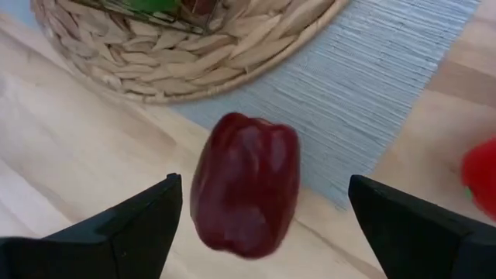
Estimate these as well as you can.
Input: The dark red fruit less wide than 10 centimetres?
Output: Yes.
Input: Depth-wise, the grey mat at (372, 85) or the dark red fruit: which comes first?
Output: The dark red fruit.
